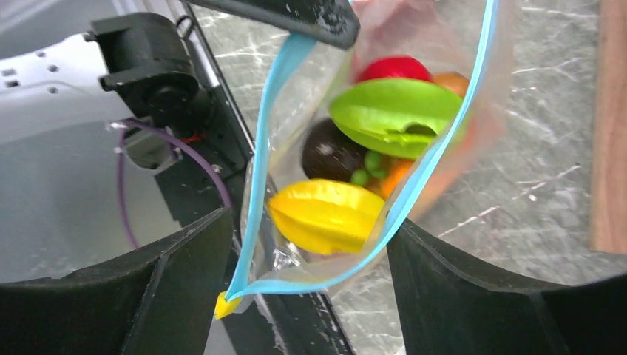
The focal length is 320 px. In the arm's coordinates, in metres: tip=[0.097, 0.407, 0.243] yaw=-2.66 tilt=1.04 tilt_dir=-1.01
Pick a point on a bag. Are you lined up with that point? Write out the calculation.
Bag: pixel (362, 157)
Where the gripper would land if it went straight down: (325, 220)
Gap right in the picture: about 0.026 m
Gap up in the picture: about 0.053 m
Picture right, in the arm's axes = (cos(yaw), sin(yaw)) = (cos(-2.66), sin(-2.66)) = (-0.886, -0.463)
Picture up, in the arm's axes = (-sin(yaw), cos(yaw)) = (0.463, -0.886)
Move = gap right * picture right + gap up * picture up = 0.026 * (-0.886, -0.463) + 0.053 * (0.463, -0.886) = (0.002, -0.059) m
New position = tip + move = (0.097, 0.407) + (0.002, -0.059) = (0.099, 0.348) m
Length of the move = sqrt(0.002^2 + (-0.059)^2) = 0.059 m
Lined up (within 0.02 m)? 0.059 >= 0.02, so no
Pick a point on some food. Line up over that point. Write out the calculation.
Food: pixel (333, 155)
Where the gripper would land if it went straight down: (325, 220)
Gap right in the picture: about 0.002 m
Gap up in the picture: about 0.055 m
Picture right, in the arm's axes = (cos(yaw), sin(yaw)) = (cos(-2.66), sin(-2.66)) = (-0.886, -0.463)
Picture up, in the arm's axes = (-sin(yaw), cos(yaw)) = (0.463, -0.886)
Move = gap right * picture right + gap up * picture up = 0.002 * (-0.886, -0.463) + 0.055 * (0.463, -0.886) = (0.024, -0.050) m
New position = tip + move = (0.097, 0.407) + (0.024, -0.050) = (0.121, 0.357) m
Length of the move = sqrt(0.024^2 + (-0.050)^2) = 0.055 m
Lined up to begin with (within 0.02 m)? 0.055 >= 0.02, so no
